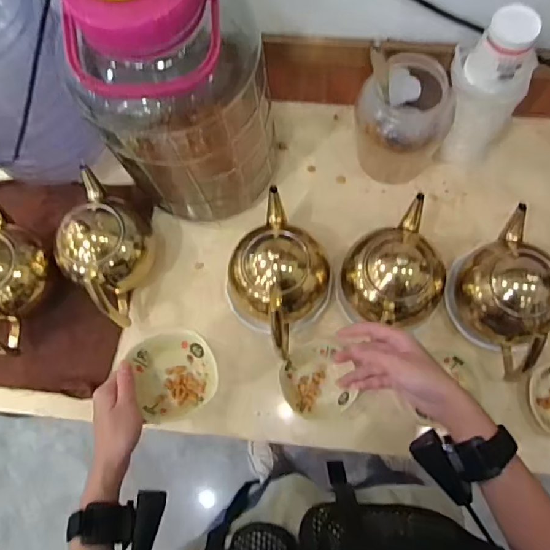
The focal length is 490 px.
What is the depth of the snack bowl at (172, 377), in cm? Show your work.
Edge pixels: (158, 334), (179, 418)
Actual size ≈ 10.0 cm
Size in the image = sqrt((179 - 158)^2 + (418 - 334)^2) = 87 px
Distance from the camera = focal length * actual size / size in the image = 490 * 10.0 / 87 = 56.3 cm
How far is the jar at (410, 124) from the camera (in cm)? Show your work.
Edge pixels: (379, 42), (379, 182)
Actual size ≈ 19.6 cm
Size in the image = 182 - 42 = 140 px
Distance from the camera = focal length * actual size / size in the image = 490 * 19.6 / 140 = 68.6 cm
